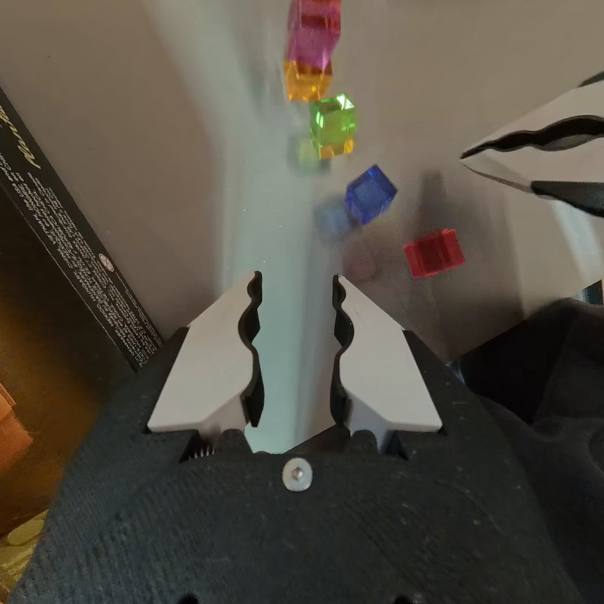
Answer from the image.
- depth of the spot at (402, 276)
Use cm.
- 22.6 centimetres
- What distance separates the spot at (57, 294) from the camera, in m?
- 0.106 metres
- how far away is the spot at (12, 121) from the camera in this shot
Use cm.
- 12.5 centimetres
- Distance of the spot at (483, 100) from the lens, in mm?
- 230 millimetres
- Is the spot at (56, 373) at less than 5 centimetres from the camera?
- no
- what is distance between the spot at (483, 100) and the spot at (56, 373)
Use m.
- 0.366 metres
